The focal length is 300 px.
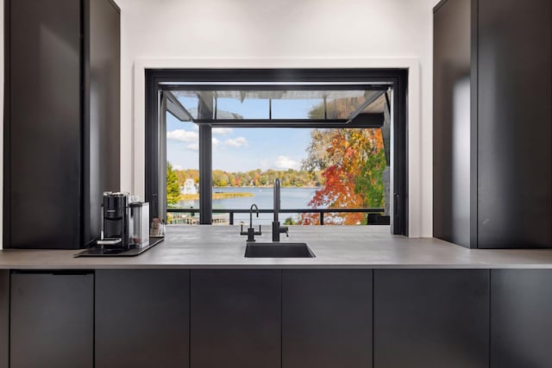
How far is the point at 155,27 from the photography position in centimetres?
212

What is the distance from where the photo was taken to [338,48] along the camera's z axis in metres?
2.12

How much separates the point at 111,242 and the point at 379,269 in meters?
1.33

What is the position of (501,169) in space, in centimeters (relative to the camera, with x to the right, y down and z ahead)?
(128, -8, 172)

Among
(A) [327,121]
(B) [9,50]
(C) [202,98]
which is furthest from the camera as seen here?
(A) [327,121]

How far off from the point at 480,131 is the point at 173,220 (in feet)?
8.99

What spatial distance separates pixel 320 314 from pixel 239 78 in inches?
64.3

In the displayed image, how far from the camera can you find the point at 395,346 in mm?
1355

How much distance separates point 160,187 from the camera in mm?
2283

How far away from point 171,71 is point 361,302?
1.95 m

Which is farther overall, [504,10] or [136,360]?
[504,10]

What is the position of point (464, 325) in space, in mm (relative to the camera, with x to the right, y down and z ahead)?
(851, 638, 1360)

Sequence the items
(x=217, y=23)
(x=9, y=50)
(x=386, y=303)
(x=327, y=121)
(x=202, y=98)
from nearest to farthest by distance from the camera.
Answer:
(x=386, y=303), (x=9, y=50), (x=217, y=23), (x=202, y=98), (x=327, y=121)

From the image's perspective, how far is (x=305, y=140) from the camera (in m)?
4.48

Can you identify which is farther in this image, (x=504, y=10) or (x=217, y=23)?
(x=217, y=23)

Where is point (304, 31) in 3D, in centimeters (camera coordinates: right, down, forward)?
(20, -108, 212)

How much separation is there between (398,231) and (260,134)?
8.73 ft

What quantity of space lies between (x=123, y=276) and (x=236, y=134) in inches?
123

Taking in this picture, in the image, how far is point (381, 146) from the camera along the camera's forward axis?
473 centimetres

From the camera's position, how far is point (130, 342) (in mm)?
1360

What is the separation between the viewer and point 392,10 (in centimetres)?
212

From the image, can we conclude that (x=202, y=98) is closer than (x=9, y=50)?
No

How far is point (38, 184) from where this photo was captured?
1688mm
